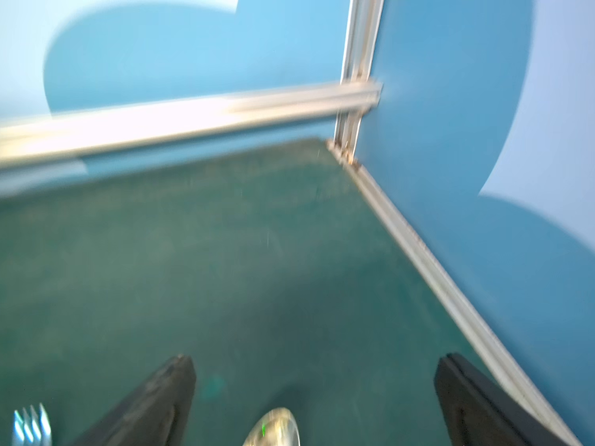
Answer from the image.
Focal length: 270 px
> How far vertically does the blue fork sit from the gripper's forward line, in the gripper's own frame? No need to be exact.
down: 0.13 m
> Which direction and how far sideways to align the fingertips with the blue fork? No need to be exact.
left: 0.21 m
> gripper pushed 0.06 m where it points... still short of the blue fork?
no
